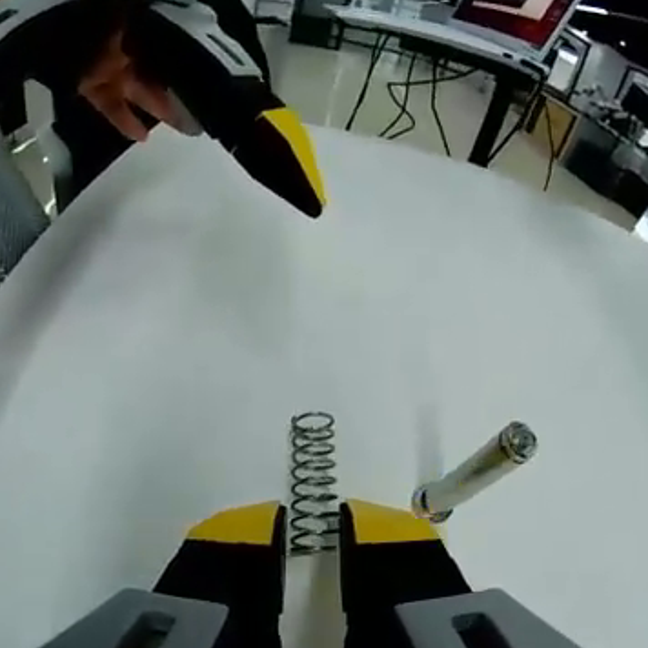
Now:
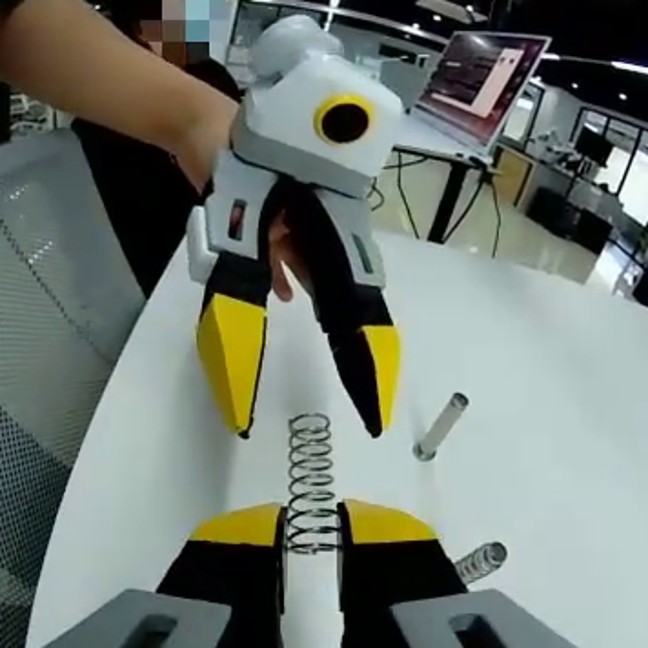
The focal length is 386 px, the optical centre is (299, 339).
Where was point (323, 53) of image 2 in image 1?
out of view
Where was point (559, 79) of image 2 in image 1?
[607, 35]
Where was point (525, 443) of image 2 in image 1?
[596, 476]
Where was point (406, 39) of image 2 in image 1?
out of view
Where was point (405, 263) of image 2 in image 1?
[433, 179]
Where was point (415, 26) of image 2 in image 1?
out of view
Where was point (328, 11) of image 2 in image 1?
out of view
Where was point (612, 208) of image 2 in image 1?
out of view
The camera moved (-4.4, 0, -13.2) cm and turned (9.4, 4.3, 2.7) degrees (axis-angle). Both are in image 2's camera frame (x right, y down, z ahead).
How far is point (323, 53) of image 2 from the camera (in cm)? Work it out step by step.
Same point in image 1: out of view, so can't triangulate
Depth ≈ 14.3 cm
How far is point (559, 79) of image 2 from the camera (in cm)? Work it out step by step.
Same point in image 1: (607, 35)
Lens distortion: too large to triangulate
Depth ≈ 370.2 cm
